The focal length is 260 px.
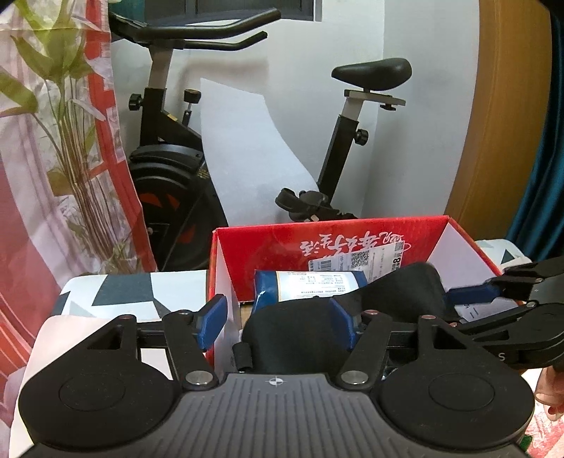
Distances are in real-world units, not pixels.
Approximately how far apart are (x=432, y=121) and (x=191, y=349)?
855mm

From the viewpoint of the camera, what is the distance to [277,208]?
76.3cm

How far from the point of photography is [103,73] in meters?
0.42

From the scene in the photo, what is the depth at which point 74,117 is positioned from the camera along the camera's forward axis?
0.36 meters

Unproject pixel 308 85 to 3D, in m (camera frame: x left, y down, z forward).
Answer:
(-0.121, -0.587, 0.896)

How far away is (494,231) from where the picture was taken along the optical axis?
63.9cm

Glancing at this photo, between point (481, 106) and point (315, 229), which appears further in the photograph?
point (481, 106)

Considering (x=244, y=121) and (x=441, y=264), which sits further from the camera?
(x=244, y=121)

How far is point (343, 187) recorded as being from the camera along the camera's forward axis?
1.19 metres

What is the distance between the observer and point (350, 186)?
1194 millimetres

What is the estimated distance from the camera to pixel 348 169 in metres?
1.14

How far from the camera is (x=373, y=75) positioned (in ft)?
1.98

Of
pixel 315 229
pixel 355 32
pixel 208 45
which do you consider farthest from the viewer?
pixel 355 32

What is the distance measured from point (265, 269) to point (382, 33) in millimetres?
1077

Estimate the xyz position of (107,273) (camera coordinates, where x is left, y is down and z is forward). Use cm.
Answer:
(38.3, 8.4, 50.0)

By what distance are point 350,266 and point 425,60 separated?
0.76 m

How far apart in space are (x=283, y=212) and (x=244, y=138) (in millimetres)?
263

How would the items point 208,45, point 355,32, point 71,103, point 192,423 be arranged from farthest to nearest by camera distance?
point 355,32, point 208,45, point 71,103, point 192,423

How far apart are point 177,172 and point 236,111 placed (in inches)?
10.52

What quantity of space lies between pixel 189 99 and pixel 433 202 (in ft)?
2.57

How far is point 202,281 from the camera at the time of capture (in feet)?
1.28

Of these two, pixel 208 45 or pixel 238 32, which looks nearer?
pixel 238 32

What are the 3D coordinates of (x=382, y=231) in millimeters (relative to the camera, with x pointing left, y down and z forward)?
(-126, -6, 298)
